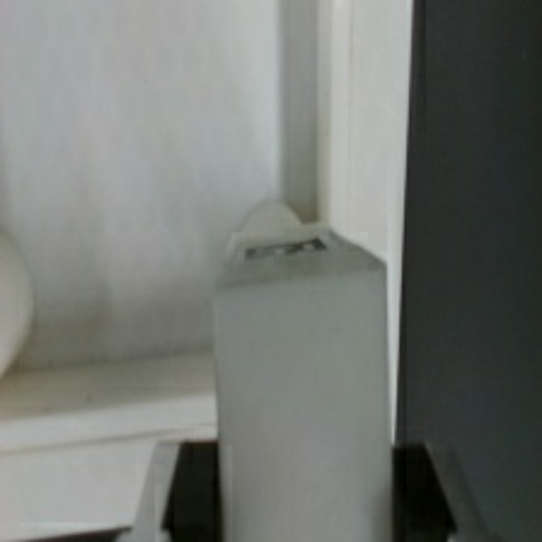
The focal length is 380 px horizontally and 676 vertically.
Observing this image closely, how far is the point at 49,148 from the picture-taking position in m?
0.15

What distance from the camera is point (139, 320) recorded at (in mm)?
162

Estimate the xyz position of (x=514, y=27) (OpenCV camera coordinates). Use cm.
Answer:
(10.1, -5.7, 16.2)

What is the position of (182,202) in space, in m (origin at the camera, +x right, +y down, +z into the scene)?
(-0.038, -0.015, 0.157)

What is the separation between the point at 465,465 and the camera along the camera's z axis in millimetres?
192

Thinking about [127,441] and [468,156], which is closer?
[127,441]

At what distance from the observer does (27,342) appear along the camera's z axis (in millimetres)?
160

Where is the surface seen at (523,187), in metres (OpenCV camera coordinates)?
(0.112, -0.020, 0.173)

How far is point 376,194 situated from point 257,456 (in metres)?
0.08

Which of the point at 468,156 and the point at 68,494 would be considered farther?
the point at 468,156

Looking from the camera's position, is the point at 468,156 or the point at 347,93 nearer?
the point at 347,93

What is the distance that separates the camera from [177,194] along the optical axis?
0.16 m

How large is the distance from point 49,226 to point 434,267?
0.16 metres

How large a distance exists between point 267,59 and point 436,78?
2.83 inches

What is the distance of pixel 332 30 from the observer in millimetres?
127

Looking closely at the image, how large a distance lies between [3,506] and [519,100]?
0.23 m

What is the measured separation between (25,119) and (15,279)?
36mm

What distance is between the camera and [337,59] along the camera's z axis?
12.9 cm

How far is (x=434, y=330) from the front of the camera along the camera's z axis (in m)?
0.18

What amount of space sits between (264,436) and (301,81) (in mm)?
101

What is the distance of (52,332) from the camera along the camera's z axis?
6.29 inches
